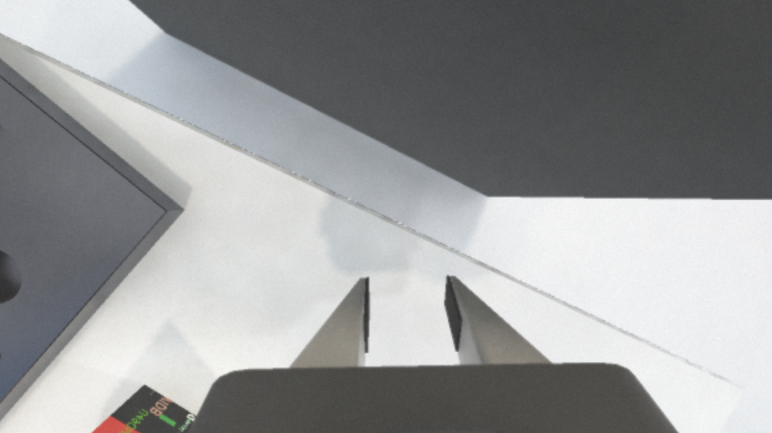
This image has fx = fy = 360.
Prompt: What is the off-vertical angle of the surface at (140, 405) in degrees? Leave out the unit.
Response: 0

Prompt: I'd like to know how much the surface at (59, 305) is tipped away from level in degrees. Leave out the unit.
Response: 0

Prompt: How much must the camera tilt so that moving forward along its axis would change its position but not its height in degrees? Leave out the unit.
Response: 84

